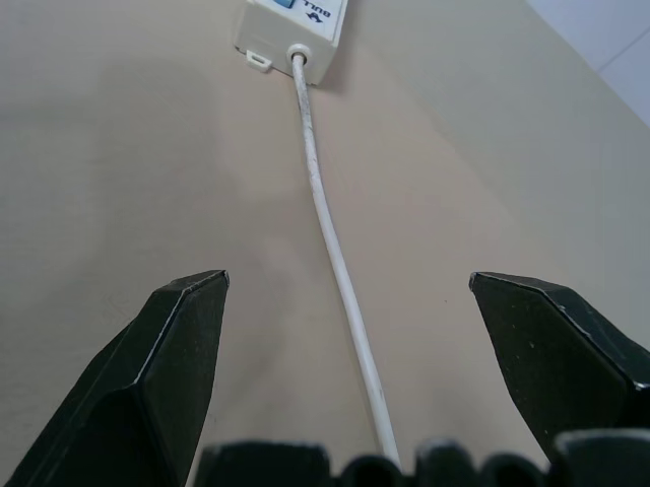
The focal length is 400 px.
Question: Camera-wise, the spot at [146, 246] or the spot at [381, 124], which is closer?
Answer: the spot at [146, 246]

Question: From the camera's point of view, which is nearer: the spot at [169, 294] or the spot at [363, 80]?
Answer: the spot at [169, 294]

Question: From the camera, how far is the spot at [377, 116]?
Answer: 258 millimetres

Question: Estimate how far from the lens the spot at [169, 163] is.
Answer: 174 millimetres

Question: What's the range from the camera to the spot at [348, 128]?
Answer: 238 millimetres

